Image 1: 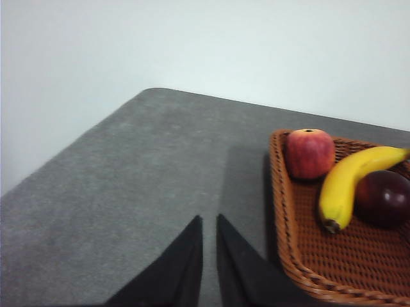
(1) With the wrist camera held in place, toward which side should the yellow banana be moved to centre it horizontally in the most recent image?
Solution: left
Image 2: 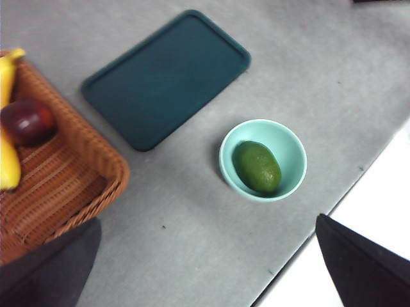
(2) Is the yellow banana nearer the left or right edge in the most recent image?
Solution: left
